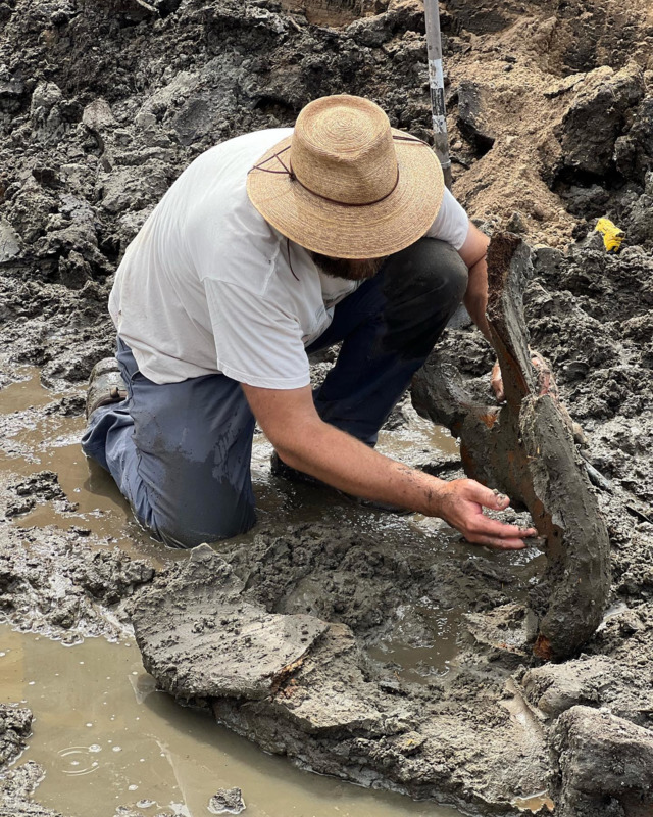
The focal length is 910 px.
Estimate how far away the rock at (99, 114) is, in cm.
630.1
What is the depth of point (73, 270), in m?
4.96
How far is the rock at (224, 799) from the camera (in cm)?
197.1
